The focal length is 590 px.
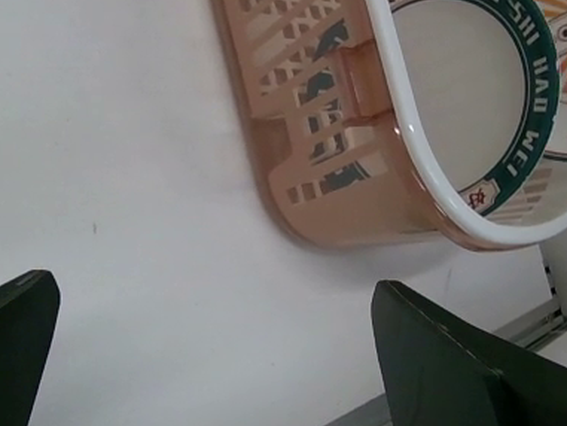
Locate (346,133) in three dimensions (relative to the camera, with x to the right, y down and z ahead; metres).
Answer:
(0.039, -0.050, 0.377)

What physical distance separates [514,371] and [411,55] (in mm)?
393

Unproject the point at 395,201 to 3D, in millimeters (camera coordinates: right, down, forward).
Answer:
(68, -7, 365)

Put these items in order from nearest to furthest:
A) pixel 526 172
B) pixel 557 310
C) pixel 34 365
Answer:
pixel 34 365 < pixel 526 172 < pixel 557 310

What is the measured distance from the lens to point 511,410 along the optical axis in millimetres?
77

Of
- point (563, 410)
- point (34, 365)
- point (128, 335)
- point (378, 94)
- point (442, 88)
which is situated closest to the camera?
point (563, 410)

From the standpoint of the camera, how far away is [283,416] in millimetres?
434

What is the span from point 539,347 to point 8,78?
651 millimetres

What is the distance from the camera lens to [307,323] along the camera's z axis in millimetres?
471

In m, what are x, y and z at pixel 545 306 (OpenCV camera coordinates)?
(0.336, 0.120, 0.777)

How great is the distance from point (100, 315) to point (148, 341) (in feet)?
0.123

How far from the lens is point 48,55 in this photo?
1.203 ft

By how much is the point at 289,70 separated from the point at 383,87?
10.0 cm

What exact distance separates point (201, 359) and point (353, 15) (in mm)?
242

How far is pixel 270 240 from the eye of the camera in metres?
0.463

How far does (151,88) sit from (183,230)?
105 mm

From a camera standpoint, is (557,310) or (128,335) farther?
(557,310)

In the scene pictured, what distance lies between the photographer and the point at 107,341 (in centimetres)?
35.2

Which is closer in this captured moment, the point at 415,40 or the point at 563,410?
the point at 563,410

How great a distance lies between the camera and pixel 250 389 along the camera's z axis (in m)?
0.419

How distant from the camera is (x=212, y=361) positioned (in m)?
0.401

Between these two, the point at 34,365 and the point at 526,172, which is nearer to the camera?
the point at 34,365

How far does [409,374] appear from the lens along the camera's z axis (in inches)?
4.68
